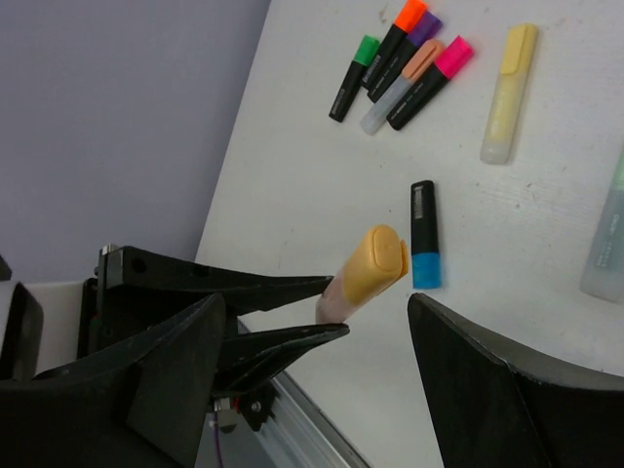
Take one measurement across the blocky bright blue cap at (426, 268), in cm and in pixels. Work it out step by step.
Actual size: about 3.3 cm
Endpoints: (426, 252), (427, 289)
Size in the image = sqrt((427 - 426)^2 + (289 - 252)^2) = 37 px
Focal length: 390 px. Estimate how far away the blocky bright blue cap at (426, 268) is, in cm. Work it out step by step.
Distance = focal length * actual size / size in the image = 390 * 3.3 / 37 = 34.8 cm
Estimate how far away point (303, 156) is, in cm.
53.9
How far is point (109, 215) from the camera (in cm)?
67.1
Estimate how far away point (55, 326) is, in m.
0.17
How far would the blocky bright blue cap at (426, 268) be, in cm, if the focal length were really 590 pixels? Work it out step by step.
Distance = focal length * actual size / size in the image = 590 * 3.3 / 37 = 52.6 cm
